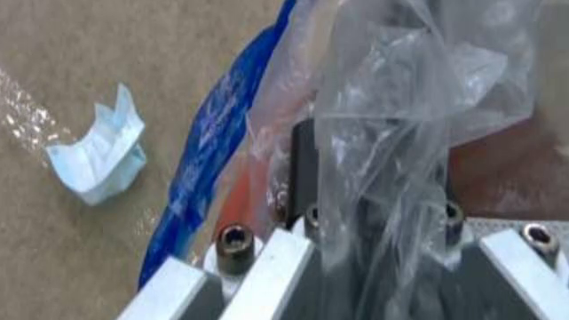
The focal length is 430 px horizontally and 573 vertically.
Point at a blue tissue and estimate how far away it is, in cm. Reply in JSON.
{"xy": [98, 150], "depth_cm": 49.4}
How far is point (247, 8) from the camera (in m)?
0.73
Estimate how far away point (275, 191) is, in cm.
12.6
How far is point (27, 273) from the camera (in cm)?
41.8
